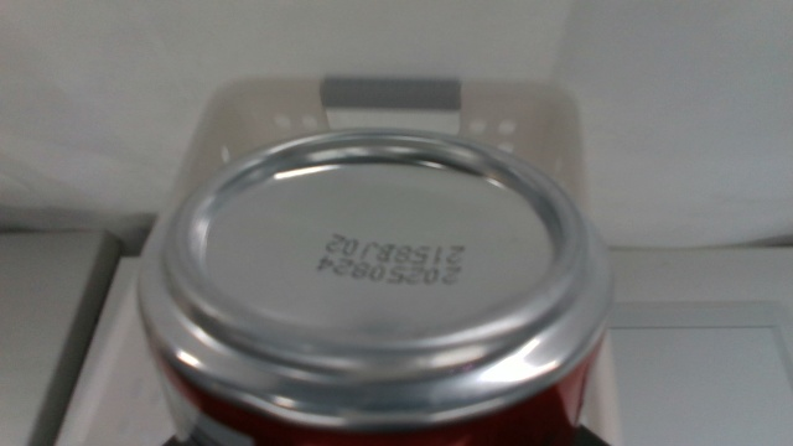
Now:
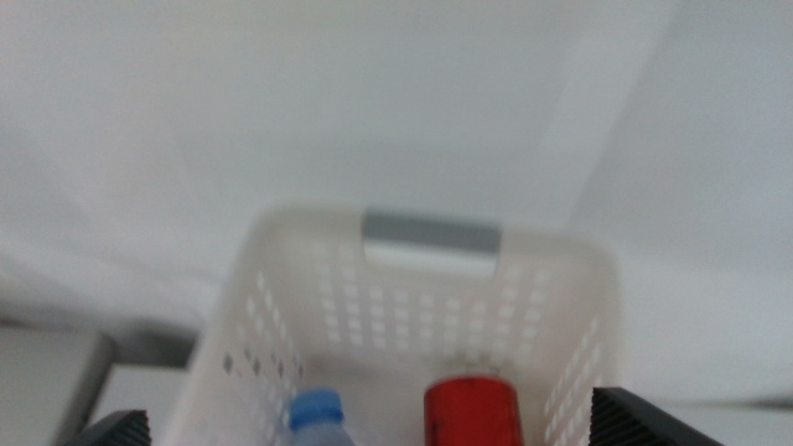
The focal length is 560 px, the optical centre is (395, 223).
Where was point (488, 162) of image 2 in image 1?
[468, 23]
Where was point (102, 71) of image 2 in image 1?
out of view
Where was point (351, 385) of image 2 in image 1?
hidden
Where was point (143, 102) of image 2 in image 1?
out of view
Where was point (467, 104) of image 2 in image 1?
out of view
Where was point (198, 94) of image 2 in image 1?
out of view
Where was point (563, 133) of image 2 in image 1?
out of view
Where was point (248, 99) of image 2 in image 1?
out of view
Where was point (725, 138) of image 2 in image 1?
out of view
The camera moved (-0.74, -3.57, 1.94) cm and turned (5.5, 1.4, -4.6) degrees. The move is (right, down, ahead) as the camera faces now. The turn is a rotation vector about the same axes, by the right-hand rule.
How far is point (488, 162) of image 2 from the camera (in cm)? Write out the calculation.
In image 1: (468, 23)
Lens distortion: small
With the camera's turn undone = (468, 23) rotated by (-5.5, -1.4, 4.6) degrees = (465, 88)
Parallax in y = 88 - 162 = -74 px
Pixels from centre = 88 - 223 = -135 px
Depth = (focal length * move down - pixels from centre * move ahead) / parallax = (560 * (-3.57) - (-135) * 1.94) / (-74) = (-1999.2 - (-261.9)) / (-74) = -1737.3 / (-74) = 23.5 cm
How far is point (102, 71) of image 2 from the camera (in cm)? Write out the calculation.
In image 1: out of view, so can't triangulate
Estimated depth ≈ 22.6 cm
